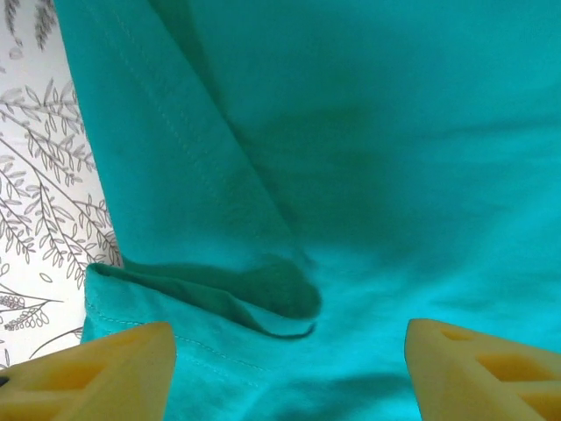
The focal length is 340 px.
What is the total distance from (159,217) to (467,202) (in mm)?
118

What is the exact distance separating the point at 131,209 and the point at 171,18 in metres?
0.073

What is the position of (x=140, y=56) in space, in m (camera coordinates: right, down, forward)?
(-0.052, -0.057, 0.124)

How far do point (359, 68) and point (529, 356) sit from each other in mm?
102

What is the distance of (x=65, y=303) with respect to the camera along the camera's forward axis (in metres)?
0.140

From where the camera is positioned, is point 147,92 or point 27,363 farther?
point 147,92

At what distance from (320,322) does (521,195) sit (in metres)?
0.090

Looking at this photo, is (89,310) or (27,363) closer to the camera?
(27,363)

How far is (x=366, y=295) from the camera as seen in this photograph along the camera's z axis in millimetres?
132

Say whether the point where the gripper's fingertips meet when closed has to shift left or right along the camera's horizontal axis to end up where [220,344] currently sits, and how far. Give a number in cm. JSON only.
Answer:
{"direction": "left", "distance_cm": 2.5}

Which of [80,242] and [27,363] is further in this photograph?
[80,242]

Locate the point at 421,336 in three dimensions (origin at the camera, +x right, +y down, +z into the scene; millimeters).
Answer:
(34, 31, 85)

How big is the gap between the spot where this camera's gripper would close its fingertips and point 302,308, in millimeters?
39

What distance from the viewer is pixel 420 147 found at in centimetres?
12.7

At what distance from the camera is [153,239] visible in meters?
0.133

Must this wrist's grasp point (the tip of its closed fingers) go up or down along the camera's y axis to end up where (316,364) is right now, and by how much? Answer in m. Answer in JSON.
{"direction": "down", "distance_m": 0.027}

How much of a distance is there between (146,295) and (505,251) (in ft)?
0.444

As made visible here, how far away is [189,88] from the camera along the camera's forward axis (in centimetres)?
12.8

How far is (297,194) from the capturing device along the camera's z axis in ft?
0.428

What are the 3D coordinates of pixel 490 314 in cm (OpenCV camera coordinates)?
(8.0, 4.0, 13.1)

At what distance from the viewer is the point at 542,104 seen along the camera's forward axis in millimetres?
124

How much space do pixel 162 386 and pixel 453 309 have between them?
10.7 cm

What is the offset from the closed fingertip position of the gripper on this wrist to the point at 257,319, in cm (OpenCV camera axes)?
(-1.2, 0.7, 3.6)

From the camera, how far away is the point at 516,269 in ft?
0.420

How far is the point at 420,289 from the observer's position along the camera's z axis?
131 millimetres
